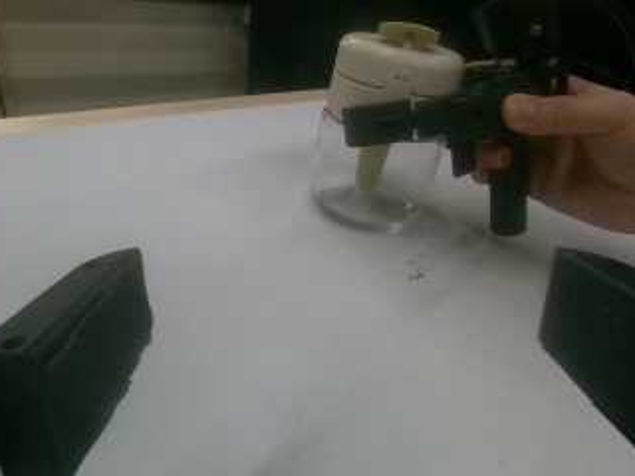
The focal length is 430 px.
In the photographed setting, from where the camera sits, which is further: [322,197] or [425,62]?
[322,197]

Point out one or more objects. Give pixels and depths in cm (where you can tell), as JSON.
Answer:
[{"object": "glass jar", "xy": [372, 179]}, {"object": "cream lid", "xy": [395, 64], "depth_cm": 24.0}]

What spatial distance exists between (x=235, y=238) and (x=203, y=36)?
1629mm

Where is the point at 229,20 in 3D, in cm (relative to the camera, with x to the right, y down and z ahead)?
(-35.2, -86.4, 169.3)

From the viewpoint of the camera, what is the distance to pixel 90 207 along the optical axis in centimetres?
26.7

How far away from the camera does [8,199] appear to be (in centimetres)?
26.0

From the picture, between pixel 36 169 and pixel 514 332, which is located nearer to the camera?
pixel 514 332

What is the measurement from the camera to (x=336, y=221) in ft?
1.00

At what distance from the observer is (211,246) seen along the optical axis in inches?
9.97

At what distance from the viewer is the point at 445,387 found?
0.19 meters

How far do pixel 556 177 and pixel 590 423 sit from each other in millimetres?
151

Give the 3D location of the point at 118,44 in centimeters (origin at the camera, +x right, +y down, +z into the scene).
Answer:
(-67.5, -65.4, 142.2)

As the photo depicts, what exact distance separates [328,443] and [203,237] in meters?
0.15

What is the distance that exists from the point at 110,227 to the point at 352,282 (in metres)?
0.15

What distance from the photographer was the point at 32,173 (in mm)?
291

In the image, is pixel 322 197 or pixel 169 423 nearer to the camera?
pixel 169 423

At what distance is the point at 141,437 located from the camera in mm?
149

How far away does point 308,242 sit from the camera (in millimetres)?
275
